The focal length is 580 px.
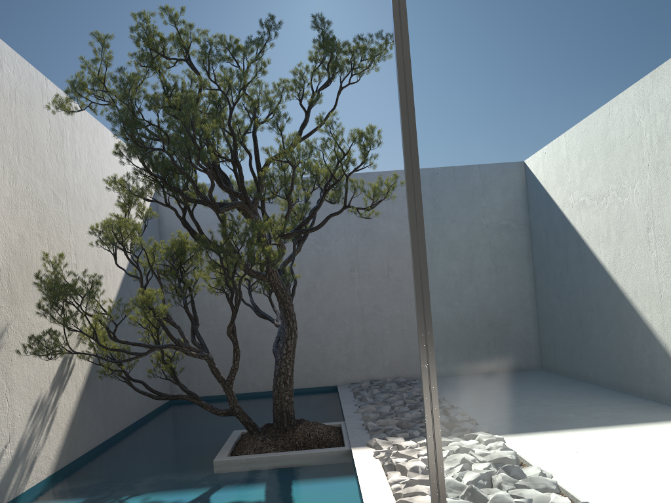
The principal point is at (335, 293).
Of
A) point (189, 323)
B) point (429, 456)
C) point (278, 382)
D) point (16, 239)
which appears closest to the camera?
point (429, 456)

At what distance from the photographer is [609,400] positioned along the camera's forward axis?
172cm

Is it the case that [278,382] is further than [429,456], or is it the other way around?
[278,382]

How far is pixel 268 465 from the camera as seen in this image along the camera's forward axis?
162 inches

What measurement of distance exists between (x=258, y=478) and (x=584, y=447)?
255 cm

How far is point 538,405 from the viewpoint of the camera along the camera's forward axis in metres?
1.71

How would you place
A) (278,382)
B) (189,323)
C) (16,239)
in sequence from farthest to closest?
(189,323) > (278,382) > (16,239)

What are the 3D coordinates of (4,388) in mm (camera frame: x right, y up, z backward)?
(-2059, -588, -3603)

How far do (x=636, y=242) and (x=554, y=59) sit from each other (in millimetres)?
600

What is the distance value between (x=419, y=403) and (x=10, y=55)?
176 inches

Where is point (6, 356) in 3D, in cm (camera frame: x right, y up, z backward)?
(-208, -40, -366)

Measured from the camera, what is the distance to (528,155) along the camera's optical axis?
1.73 metres

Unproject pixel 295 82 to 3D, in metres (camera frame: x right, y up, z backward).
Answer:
(-0.28, 1.45, -3.96)

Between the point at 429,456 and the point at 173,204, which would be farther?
the point at 173,204

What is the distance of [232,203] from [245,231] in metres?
0.21

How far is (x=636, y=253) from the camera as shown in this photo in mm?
1732

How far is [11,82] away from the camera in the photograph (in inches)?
157

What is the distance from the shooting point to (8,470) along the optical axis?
11.8 feet

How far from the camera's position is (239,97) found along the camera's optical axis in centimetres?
388

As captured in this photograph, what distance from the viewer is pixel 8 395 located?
11.9ft

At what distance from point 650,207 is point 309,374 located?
6.08 meters

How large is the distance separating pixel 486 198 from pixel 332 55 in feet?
8.84

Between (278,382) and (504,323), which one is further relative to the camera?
(278,382)
